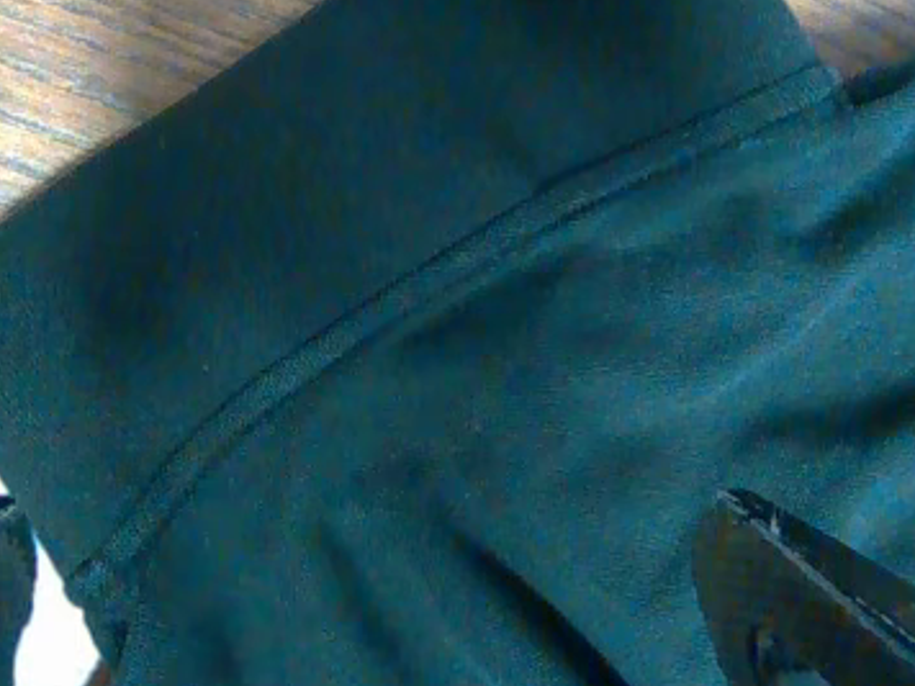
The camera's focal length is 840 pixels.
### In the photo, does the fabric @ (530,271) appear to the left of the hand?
no

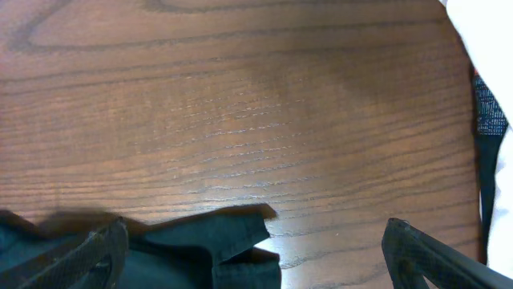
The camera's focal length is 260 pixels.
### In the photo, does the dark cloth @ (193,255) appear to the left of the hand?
yes

